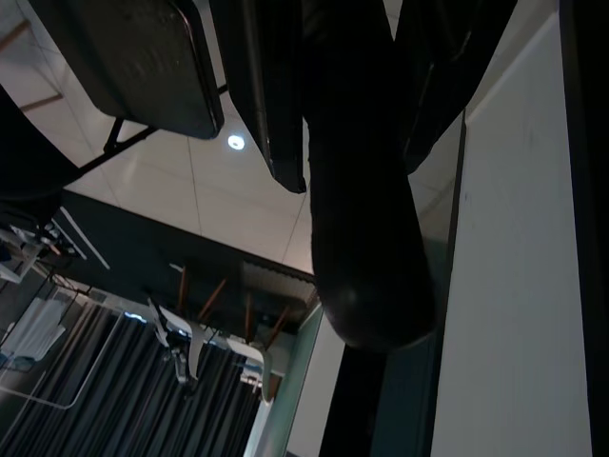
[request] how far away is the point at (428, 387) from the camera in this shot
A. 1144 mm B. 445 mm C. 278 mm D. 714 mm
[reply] D
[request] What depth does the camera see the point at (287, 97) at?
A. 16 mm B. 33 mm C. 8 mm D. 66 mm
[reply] D
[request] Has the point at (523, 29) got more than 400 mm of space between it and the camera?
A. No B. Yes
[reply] B
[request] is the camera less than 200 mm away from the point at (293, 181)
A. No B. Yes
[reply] B
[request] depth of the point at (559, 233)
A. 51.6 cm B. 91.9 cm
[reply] A
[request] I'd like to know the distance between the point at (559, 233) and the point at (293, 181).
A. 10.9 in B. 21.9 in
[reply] B
